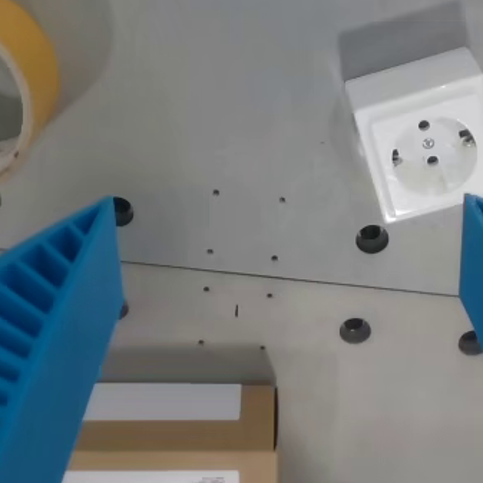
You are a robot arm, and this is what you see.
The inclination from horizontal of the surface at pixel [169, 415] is 89 deg.
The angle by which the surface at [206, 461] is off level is 6 deg.
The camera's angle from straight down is 28 deg.
